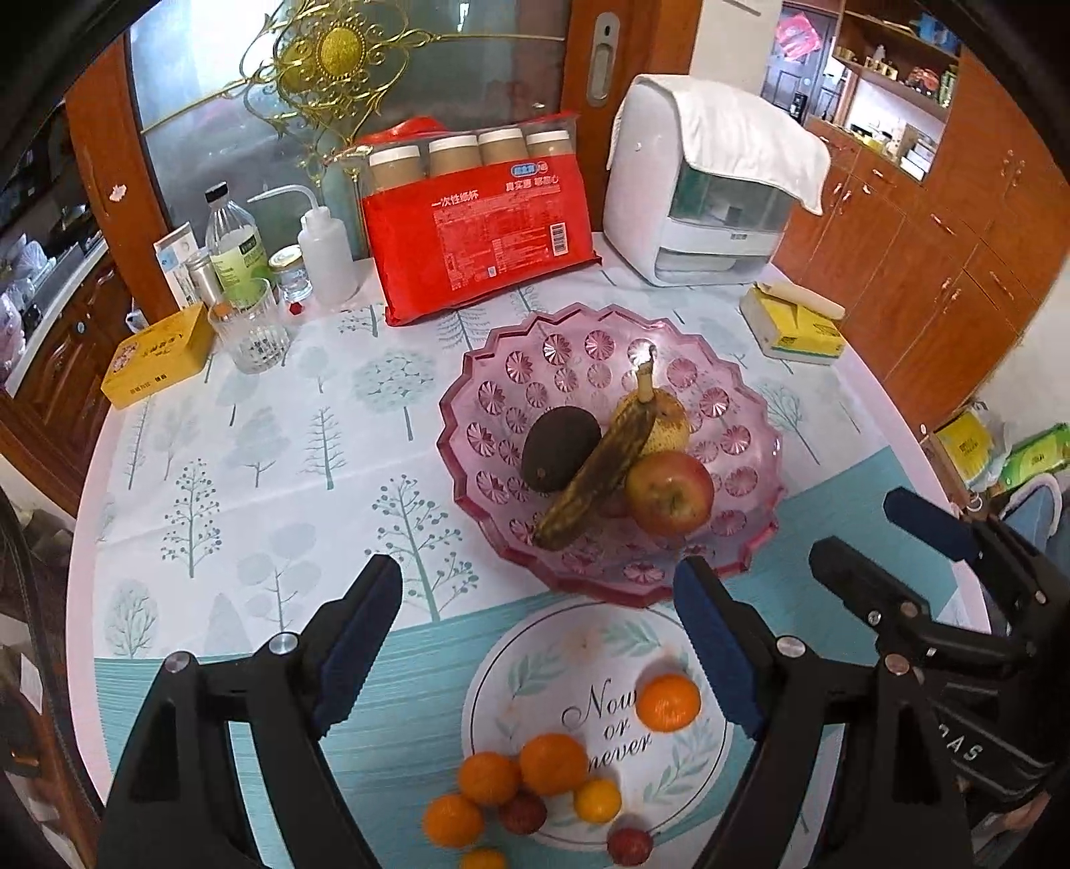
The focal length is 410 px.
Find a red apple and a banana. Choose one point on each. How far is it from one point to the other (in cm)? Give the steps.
Red apple: at (667, 486), depth ≈ 27.4 cm
Banana: at (603, 472), depth ≈ 29.1 cm
Offset in the image plane ≈ 4.4 cm
Depth offset = 29.1 - 27.4 = 1.7 cm
Straight-line distance = √(offset in the image plane² + depth offset²) = √(4.4² + 1.7²) = 4.7 cm
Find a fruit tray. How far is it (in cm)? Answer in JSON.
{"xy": [581, 357], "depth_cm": 38.6}
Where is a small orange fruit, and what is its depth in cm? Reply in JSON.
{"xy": [670, 701], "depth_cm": 22.6}
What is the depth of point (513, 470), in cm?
32.7
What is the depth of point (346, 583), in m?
0.289
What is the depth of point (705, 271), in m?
0.526
